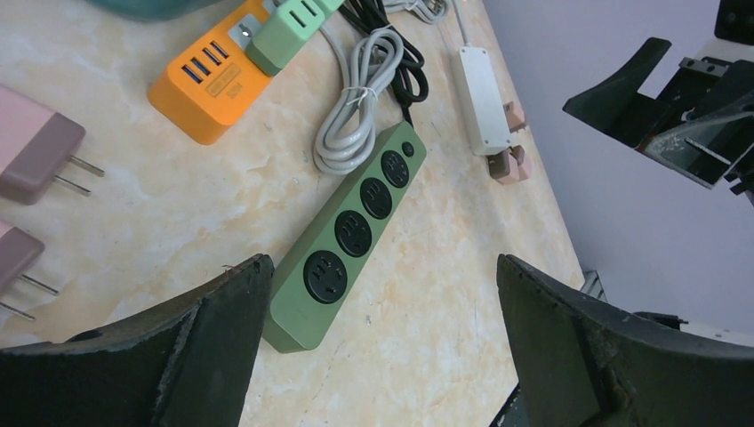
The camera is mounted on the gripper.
[request] Suppose the picture is mirrored left-to-right. Is the white power strip located at [488, 131] then to the right or left of the green power strip located at [317, 270]? Answer in JSON.
[reply] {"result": "left"}
[request] If the wrist rolled 180 degrees so the camera is upside down, would the green power strip located at [317, 270] show up to the left or right of the white power strip located at [488, 131]? Answer in JSON.
[reply] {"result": "right"}
[request] Adding atmospheric haze in post, where far objects fade toward gray, which of the green power strip located at [317, 270] or the white power strip located at [488, 131] would keep more of its original color? Answer in JSON.
[reply] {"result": "the green power strip"}
[request] With depth measured from the camera, does `depth(the green power strip located at [317, 270]) < depth(the white power strip located at [488, 131])` hold? Answer in JSON.
[reply] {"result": "yes"}
